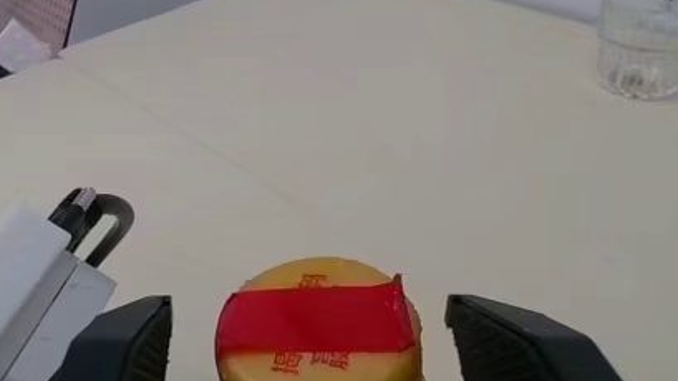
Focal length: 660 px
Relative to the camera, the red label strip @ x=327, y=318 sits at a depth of 3.5 inches.
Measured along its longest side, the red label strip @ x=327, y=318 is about 1.0 inches.
